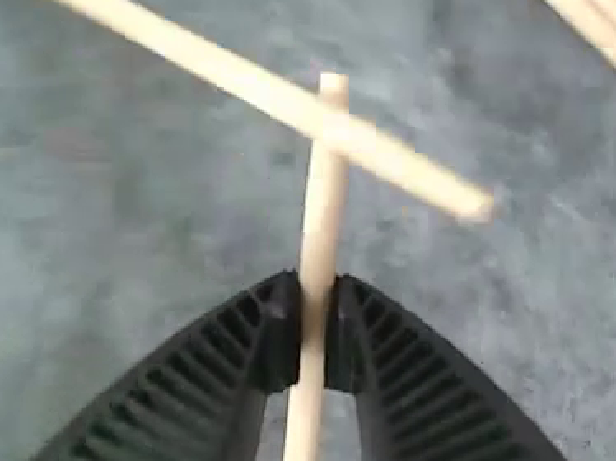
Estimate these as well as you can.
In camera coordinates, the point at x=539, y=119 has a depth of 16 cm.
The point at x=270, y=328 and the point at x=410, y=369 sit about 2 cm from each other.
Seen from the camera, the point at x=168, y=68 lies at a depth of 17 cm.
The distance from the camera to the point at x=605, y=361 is 17 cm.
